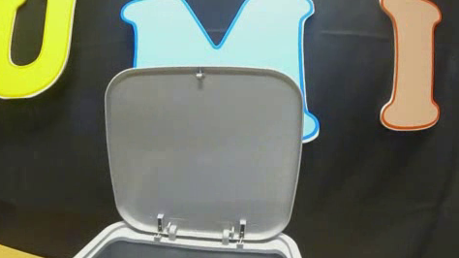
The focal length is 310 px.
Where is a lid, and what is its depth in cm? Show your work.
Position in the image: (203, 120)
Endpoints: (108, 149), (299, 155)
Size in the image = sqrt((299 - 108)^2 + (155 - 149)^2) = 191 px
Physical size: about 19.2 cm
Depth = focal length * physical size / size in the image = 310 * 19.2 / 191 = 31.2 cm
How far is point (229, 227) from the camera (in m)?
0.324
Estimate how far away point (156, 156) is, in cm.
30.8
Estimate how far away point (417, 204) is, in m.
0.502
